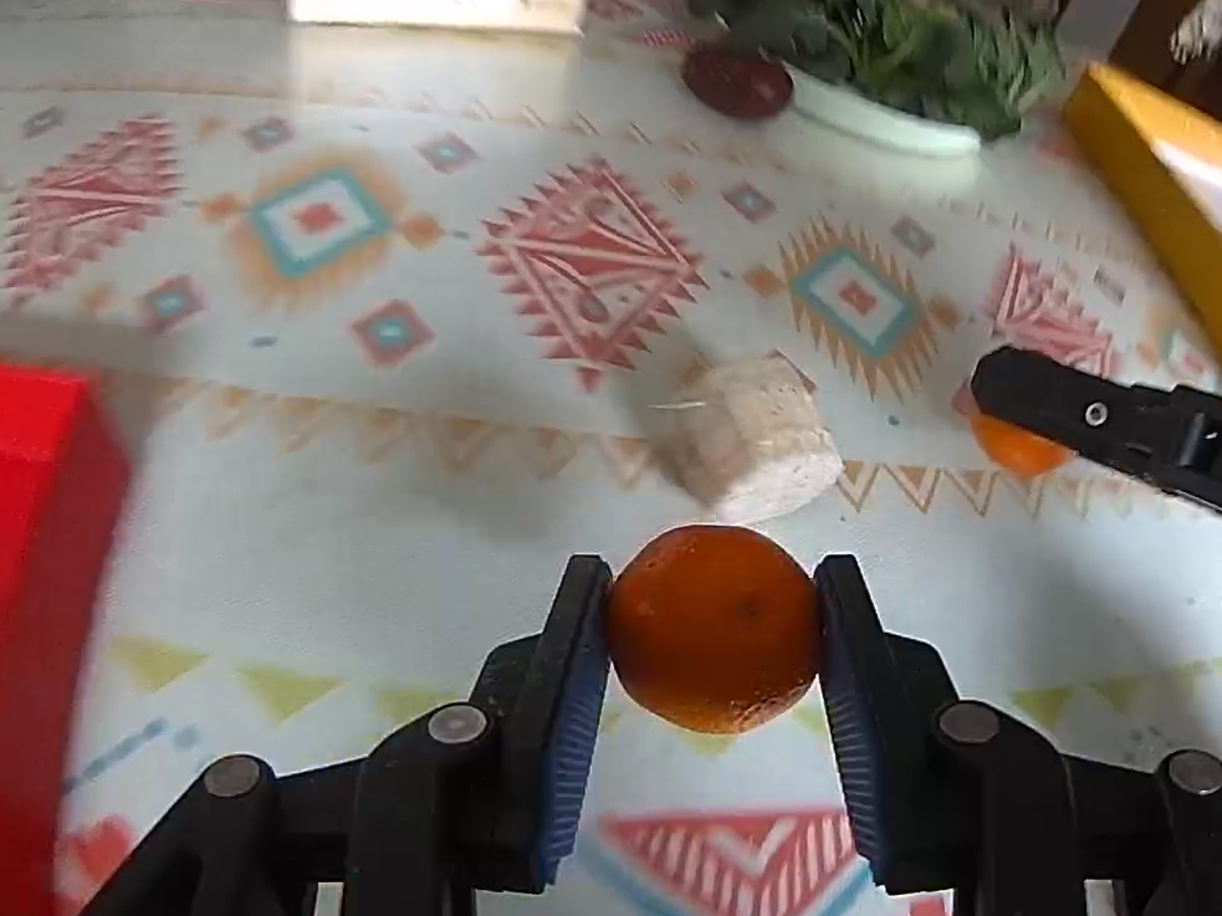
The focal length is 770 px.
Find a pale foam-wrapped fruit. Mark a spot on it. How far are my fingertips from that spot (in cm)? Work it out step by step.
Where the fingertips would meet: pixel (712, 577), depth ≈ 13.1 cm
Pale foam-wrapped fruit: pixel (748, 439), depth ≈ 17.3 cm
Ahead = object depth - fingertip depth = 17.3 - 13.1 = 4.2 cm
Right of the fingertips ≈ 0.8 cm
Down from the fingertips ≈ -2.1 cm
Straight-line distance = √(ahead² + right² + down²) = √(4.2² + 0.8² + (-2.1)²) = 4.8 cm
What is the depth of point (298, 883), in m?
0.062
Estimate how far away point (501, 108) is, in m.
0.283
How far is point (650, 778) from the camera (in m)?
0.144
